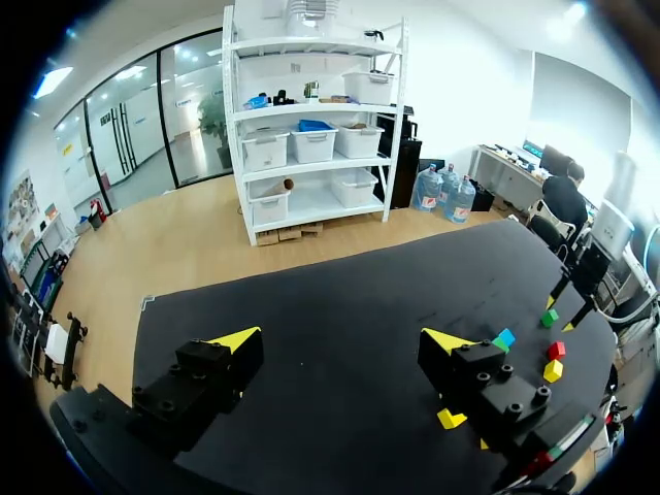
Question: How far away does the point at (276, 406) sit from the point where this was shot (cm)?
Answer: About 22.6 cm from the camera.

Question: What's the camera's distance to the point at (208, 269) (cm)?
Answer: 138.6 cm or so.

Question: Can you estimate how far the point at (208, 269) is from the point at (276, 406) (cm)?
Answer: Approximately 145.7 cm.

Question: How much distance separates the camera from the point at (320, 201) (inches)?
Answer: 69.1 in, roughly.

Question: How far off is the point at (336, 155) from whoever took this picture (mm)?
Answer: Estimated at 1482 mm.

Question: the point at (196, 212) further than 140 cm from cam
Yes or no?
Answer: Yes

